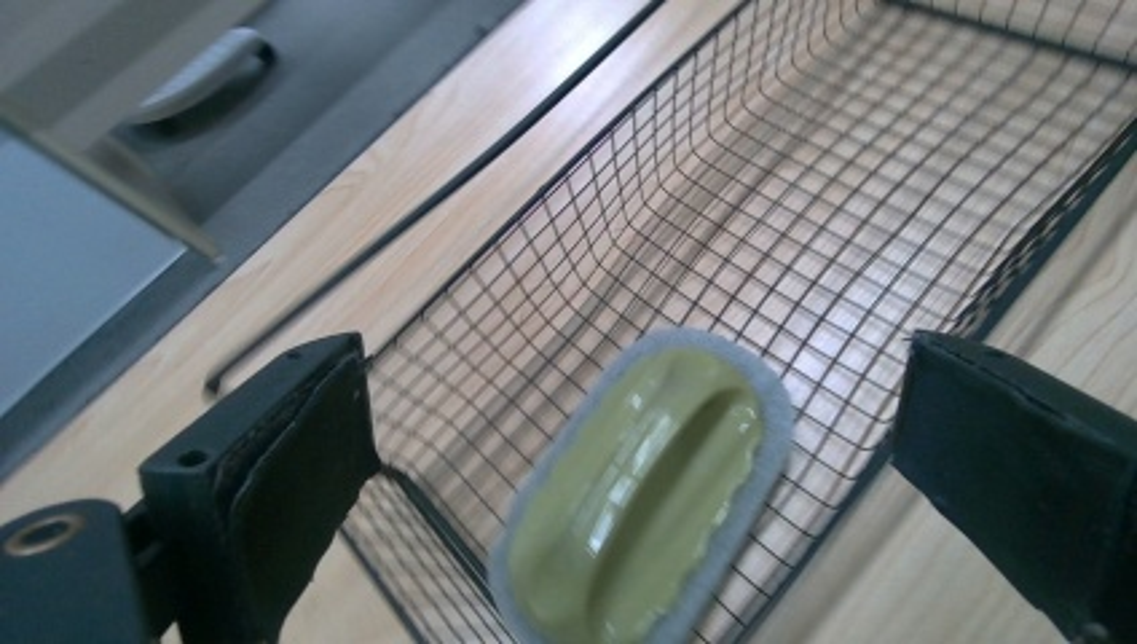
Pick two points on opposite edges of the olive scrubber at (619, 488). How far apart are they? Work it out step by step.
Real size ~ 7.5 cm
Endpoints: (550, 449), (734, 554)
Apparent size = sqrt((734 - 550)**2 + (554 - 449)**2) = 212 px
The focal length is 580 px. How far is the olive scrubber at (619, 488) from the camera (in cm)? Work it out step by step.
Distance from the camera = focal length * real size / apparent size = 580 * 7.5 / 212 = 20.5 cm
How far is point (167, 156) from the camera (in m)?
1.553
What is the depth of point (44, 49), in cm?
95.5
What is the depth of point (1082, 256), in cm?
23.3
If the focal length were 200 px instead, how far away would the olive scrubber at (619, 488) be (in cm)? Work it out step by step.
Distance from the camera = focal length * real size / apparent size = 200 * 7.5 / 212 = 7.1 cm
